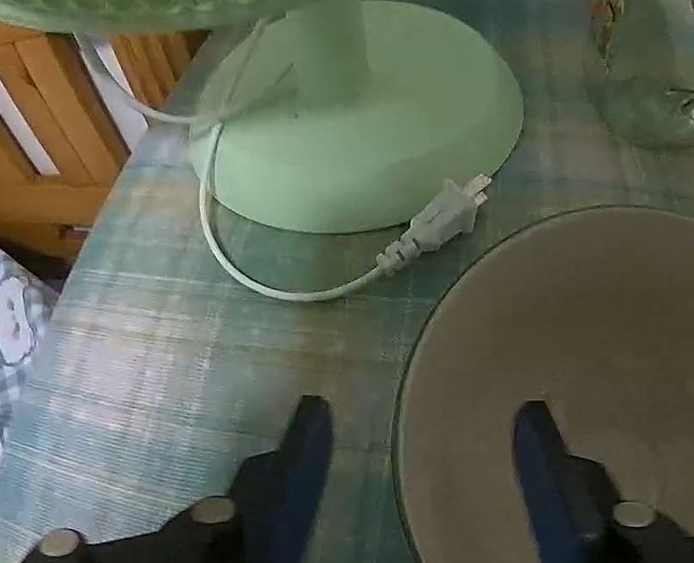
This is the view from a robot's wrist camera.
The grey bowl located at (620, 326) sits 13.2 cm from the camera.
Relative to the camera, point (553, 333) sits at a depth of 13.0 cm.
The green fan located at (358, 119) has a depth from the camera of 23.1 cm.
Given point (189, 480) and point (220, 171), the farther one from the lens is point (220, 171).
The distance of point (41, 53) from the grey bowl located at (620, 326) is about 46.9 cm.
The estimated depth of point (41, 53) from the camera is 37.4 cm.
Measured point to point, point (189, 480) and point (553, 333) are 13.3 cm apart.
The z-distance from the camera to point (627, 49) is 19.8 cm.
